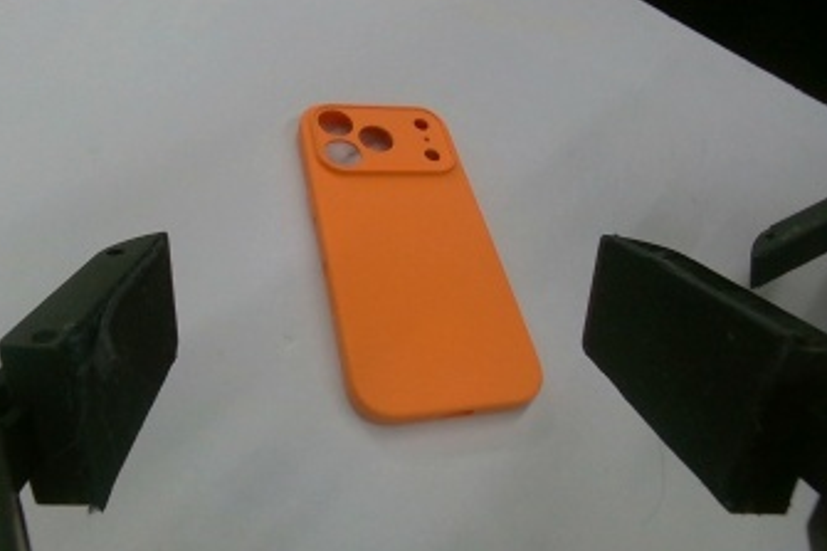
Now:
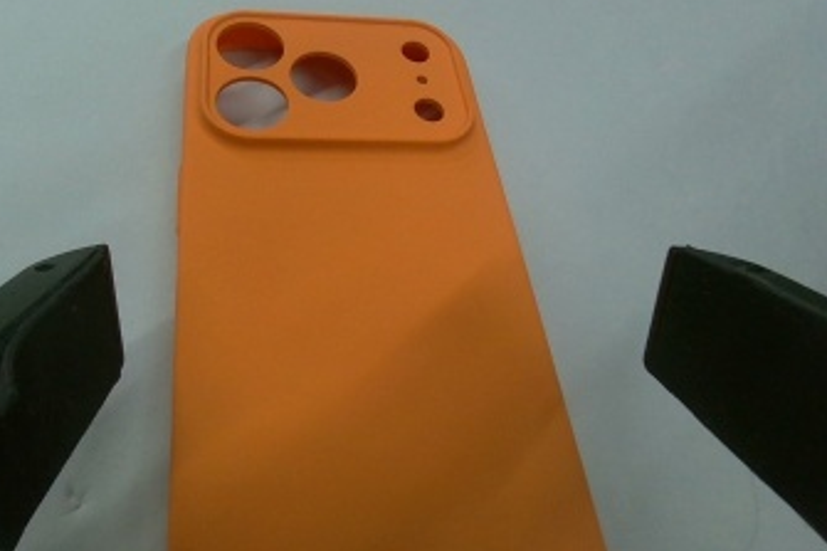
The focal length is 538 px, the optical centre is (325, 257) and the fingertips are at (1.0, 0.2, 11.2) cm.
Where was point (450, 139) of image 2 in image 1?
[445, 170]
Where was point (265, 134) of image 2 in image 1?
[351, 168]
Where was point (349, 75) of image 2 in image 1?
[389, 138]
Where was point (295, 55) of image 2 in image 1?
[359, 127]
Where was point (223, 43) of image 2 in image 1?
[321, 121]
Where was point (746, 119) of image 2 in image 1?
[602, 156]
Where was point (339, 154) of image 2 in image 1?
[390, 178]
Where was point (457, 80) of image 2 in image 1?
[444, 138]
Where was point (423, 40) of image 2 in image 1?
[424, 118]
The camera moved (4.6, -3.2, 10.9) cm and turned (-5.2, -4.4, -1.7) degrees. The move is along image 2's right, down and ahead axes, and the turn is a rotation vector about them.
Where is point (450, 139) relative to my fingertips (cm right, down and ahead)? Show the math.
In image 1: (445, 170)
Lens distortion: small
With the camera's turn undone = (445, 170) rotated by (5.2, 4.4, 1.7) degrees = (495, 121)
Disparity in x = 495 − 450 = 45 px
Pixels from centre = 495 − 325 = 170 px
Depth = (focal length × move right − pixels from centre × move ahead) / disparity = (538 × 4.6 − 170 × 10.9) / 45 = (2474.8 − 1853) / 45 = 621.8 / 45 = 13.8 cm
Right of the camera = (x − centre x) × depth / focal length = (450 − 325) × 13.8 / 538 = 3.2 cm
Down from the camera = (y − centre y) × depth / focal length = (139 − 257) × 13.8 / 538 = -3.0 cm
Offset = (right, down, depth) − fingertips = (3.2, -3.0, 13.8) − (1.0, 0.2, 11.2) = (2.2, -3.2, 2.6) cm
Would the fingertips close on that exact spot? no
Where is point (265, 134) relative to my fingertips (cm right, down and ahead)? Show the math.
In image 1: (351, 168)
Lens distortion: small
With the camera's turn undone = (351, 168) rotated by (5.2, 4.4, 1.7) degrees = (397, 118)
Disparity in x = 397 − 265 = 132 px
Pixels from centre = 397 − 325 = 72 px
Depth = (focal length × move right − pixels from centre × move ahead) / disparity = (538 × 4.6 − 72 × 10.9) / 132 = (2474.8 − 784.8) / 132 = 1690 / 132 = 12.8 cm
Right of the camera = (x − centre x) × depth / focal length = (265 − 325) × 12.8 / 538 = -1.4 cm
Down from the camera = (y − centre y) × depth / focal length = (134 − 257) × 12.8 / 538 = -2.9 cm
Offset = (right, down, depth) − fingertips = (-1.4, -2.9, 12.8) − (1.0, 0.2, 11.2) = (-2.4, -3.1, 1.6) cm
Would the fingertips close on that exact spot? no
